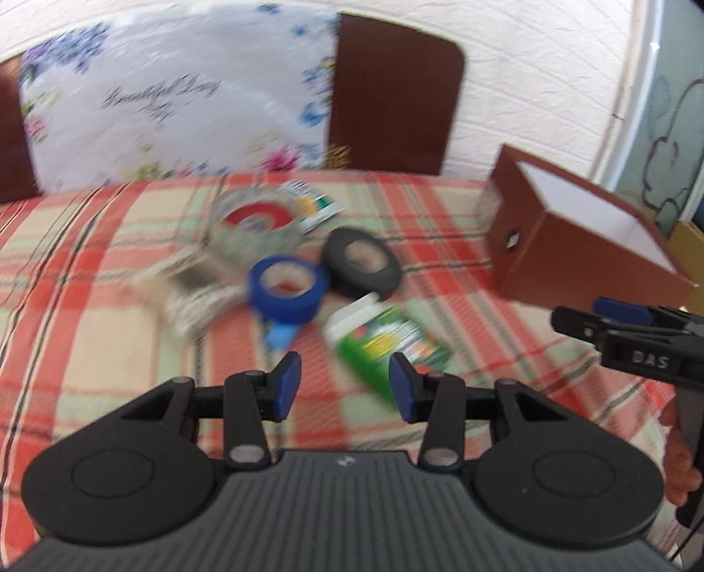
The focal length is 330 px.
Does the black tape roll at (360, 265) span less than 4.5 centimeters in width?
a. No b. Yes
a
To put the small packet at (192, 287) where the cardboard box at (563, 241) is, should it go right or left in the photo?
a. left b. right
b
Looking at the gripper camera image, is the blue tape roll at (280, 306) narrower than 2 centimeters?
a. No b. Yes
a
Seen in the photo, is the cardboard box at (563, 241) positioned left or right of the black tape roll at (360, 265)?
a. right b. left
a
